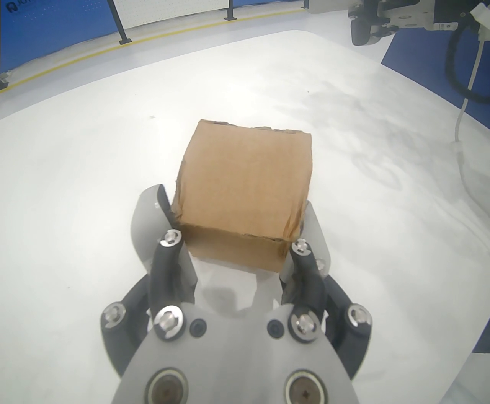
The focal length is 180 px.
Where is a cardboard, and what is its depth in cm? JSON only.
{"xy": [239, 205], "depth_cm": 9.8}
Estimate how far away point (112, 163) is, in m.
0.222
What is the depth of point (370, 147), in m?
0.235
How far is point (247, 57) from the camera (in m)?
0.375
